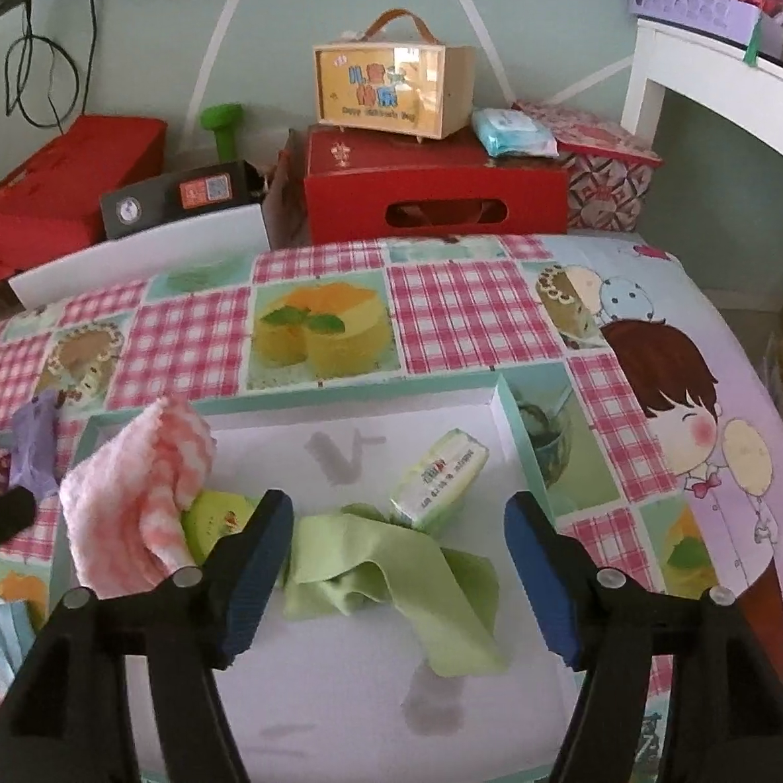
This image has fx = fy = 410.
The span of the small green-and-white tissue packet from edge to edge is 0.024 m.
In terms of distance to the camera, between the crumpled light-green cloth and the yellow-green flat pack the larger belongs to the yellow-green flat pack.
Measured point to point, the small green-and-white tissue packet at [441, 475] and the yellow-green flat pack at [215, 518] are 0.122 m apart.
